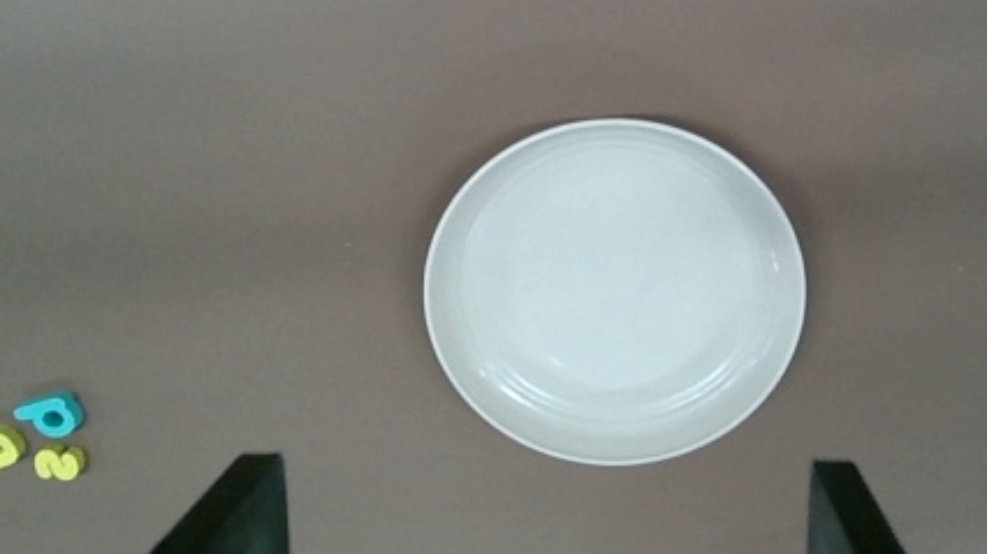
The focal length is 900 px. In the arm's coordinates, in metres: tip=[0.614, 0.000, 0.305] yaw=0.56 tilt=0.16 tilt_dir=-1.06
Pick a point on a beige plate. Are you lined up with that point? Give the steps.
Beige plate: at (615, 293)
Spot straight below the gripper: (591, 110)
Offset right in the image ≈ 0.011 m
Offset up in the image ≈ -0.101 m
Image right, in the arm's axes = (cos(yaw), sin(yaw)) = (cos(0.56), sin(0.56)) = (0.847, 0.531)
Image up, in the arm's axes = (-sin(yaw), cos(yaw)) = (-0.531, 0.847)
Move = offset right × image right + offset up × image up = 0.011 × (0.847, 0.531) + (-0.101) × (-0.531, 0.847) = (0.063, -0.080) m
Target = tip + move = (0.614, 0.000) + (0.063, -0.080) = (0.677, -0.080) m
Length of the move = √(0.063² + (-0.080)²) = 0.102 m
Lined up (within 0.02 m)? 0.102 ≥ 0.02, so no
